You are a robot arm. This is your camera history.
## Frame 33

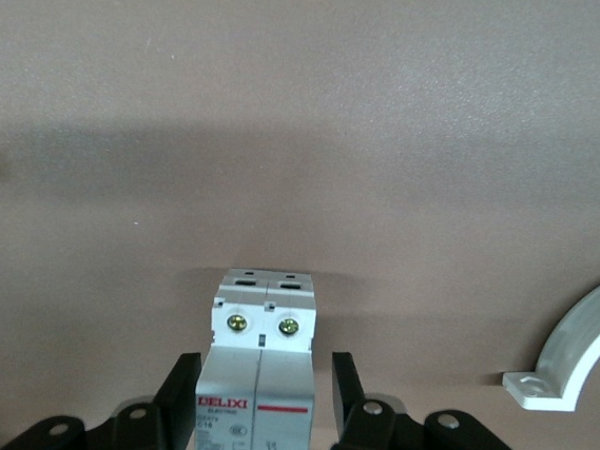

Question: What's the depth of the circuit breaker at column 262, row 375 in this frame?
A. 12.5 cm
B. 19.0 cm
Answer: A

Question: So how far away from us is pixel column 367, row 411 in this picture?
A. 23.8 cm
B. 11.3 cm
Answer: B

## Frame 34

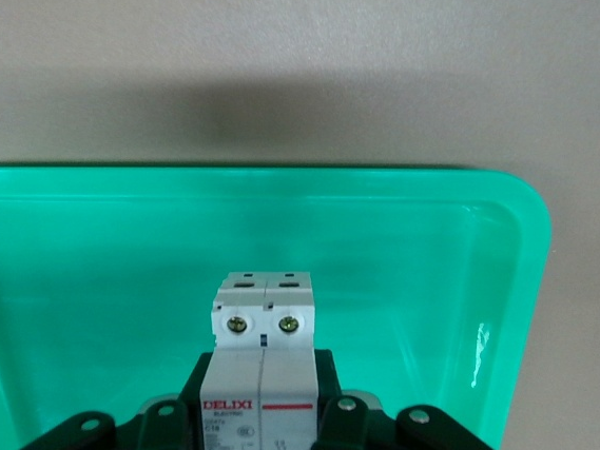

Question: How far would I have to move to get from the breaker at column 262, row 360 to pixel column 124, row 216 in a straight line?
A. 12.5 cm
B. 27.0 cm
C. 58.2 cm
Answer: A

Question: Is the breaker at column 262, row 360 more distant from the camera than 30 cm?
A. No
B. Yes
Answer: A

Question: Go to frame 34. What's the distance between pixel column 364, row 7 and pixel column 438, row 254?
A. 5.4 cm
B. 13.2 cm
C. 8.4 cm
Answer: B

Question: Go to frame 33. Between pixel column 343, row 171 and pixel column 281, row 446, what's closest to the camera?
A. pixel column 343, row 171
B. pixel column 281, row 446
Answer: B

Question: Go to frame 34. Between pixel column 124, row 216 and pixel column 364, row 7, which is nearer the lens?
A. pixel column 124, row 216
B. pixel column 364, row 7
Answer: B

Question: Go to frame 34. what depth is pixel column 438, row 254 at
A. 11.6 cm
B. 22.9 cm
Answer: B

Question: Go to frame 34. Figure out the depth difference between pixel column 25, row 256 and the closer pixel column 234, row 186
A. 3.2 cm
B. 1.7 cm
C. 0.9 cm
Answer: A

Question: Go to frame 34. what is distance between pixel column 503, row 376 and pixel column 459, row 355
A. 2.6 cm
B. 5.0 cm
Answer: A

